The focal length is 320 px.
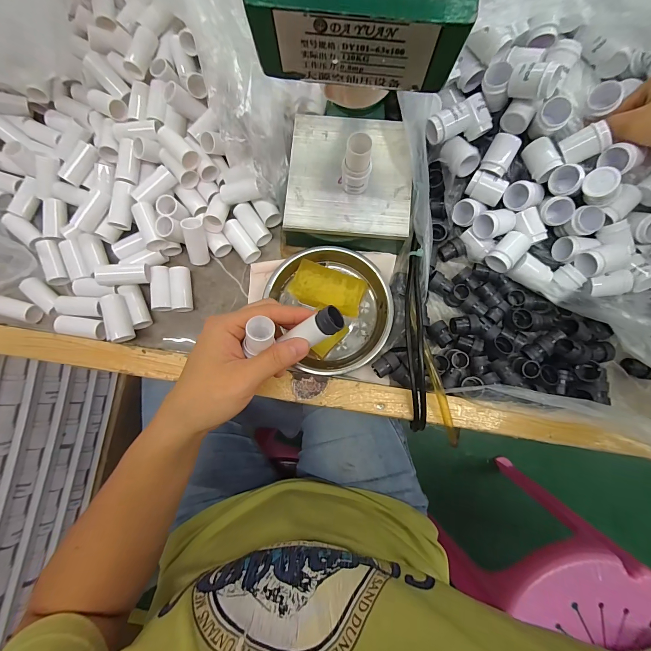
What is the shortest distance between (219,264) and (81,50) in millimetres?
261

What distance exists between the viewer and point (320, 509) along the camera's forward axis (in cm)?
36.4

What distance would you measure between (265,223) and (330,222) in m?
0.078

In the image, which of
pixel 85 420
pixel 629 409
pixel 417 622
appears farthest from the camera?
pixel 85 420

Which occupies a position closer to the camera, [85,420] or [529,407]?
[529,407]

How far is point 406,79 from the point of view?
153mm

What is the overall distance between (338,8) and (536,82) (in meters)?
0.243

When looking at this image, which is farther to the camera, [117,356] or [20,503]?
[20,503]

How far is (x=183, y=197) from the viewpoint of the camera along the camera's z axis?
1.168ft

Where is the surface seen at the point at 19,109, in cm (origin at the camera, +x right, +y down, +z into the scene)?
(-34.9, -24.6, 36.3)

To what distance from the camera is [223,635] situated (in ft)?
0.665

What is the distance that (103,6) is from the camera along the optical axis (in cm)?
34.6

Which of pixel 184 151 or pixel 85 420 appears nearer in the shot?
pixel 184 151

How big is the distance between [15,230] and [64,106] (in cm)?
15.7

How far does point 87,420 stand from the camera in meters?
0.480

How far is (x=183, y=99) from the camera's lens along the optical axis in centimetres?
32.8

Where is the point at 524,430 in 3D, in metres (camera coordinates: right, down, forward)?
(0.189, 0.100, 0.303)

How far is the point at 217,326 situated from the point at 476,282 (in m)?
0.257

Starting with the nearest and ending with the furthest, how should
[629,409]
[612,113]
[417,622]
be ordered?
[417,622]
[612,113]
[629,409]

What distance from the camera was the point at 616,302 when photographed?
0.311 metres

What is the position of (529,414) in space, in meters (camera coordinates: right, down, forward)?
(0.192, 0.084, 0.301)

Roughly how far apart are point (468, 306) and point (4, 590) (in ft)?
2.109

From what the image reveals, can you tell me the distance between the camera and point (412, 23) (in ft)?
0.422
